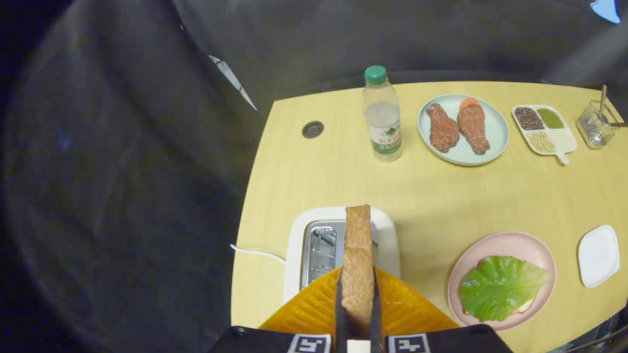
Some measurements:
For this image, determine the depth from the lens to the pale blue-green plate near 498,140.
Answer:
about 40.3 cm
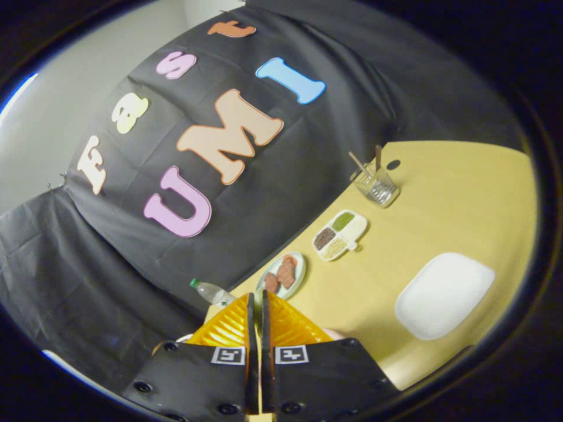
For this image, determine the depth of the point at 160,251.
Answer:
about 81.5 cm
